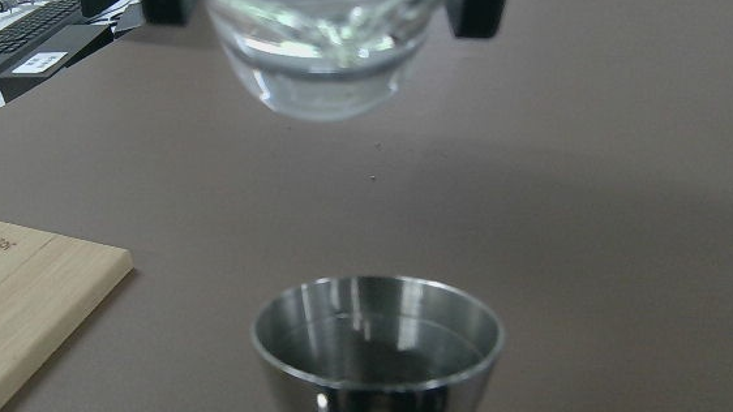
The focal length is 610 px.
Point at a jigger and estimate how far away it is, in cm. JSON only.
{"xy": [378, 363], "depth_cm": 14.3}
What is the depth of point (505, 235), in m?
0.453
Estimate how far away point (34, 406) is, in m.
0.345
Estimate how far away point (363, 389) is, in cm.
10.3
